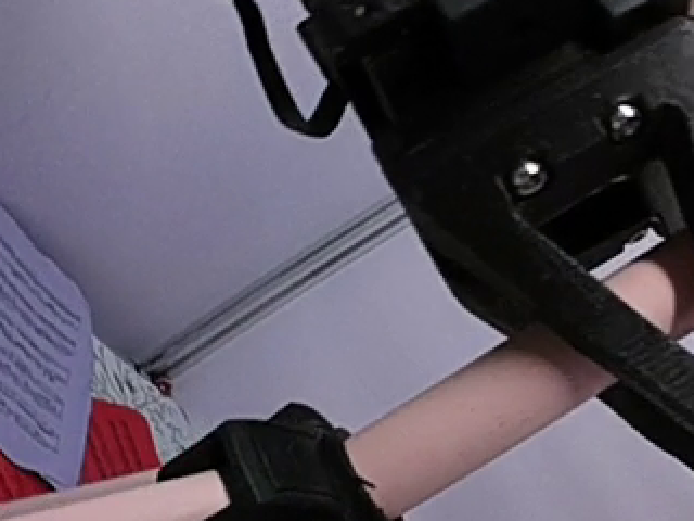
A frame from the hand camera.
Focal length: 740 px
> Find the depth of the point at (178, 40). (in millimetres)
~673 millimetres
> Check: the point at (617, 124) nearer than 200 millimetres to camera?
yep
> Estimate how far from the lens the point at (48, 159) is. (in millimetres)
~698 millimetres
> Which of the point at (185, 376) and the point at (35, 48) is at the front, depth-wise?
the point at (35, 48)
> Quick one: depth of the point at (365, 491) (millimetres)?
~128 millimetres
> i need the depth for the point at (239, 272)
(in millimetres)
~865 millimetres
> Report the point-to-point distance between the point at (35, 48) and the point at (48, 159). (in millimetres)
~117 millimetres
